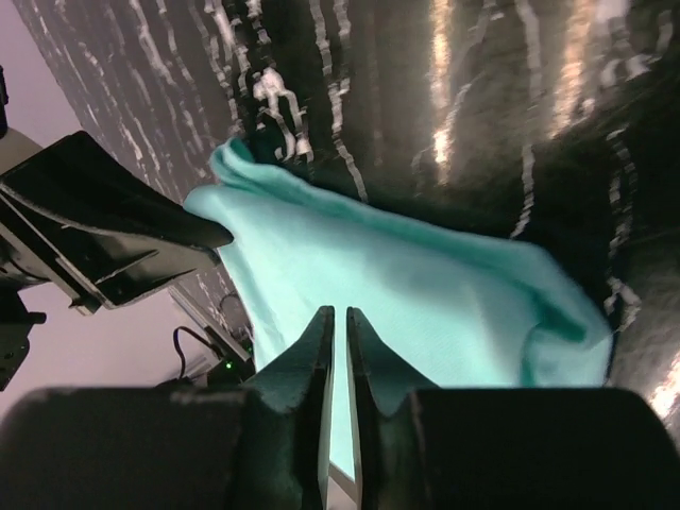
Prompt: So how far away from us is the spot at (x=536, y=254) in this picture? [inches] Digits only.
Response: 5

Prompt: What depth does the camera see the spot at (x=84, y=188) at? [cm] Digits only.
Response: 25

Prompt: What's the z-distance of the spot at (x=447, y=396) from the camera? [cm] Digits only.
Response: 3

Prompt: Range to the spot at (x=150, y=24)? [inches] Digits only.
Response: 10

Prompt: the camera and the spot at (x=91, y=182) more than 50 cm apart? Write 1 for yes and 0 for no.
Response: 0

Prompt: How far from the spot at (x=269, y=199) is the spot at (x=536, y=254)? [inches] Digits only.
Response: 5

